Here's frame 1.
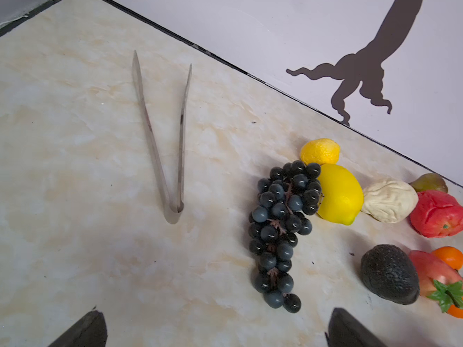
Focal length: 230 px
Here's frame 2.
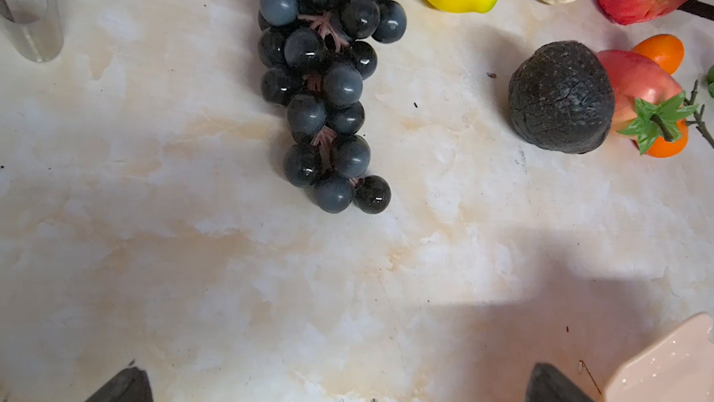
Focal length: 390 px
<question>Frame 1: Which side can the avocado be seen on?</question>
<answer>right</answer>
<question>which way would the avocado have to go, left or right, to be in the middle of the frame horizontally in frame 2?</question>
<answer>left</answer>
